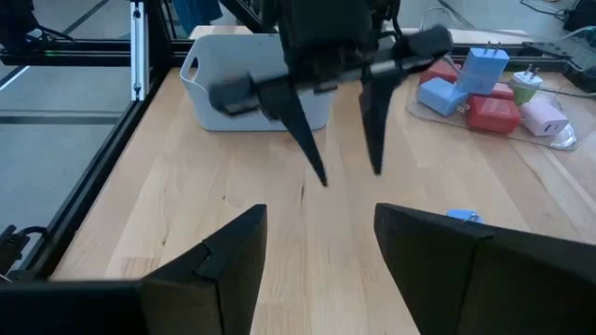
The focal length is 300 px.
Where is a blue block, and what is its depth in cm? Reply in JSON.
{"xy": [441, 97], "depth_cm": 43.5}
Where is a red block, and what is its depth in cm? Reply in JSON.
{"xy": [494, 114], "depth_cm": 40.8}
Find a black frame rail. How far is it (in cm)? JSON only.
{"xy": [88, 52], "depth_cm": 54.6}
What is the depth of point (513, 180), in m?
0.36
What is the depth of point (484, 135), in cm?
42.4
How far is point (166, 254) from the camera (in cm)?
29.0
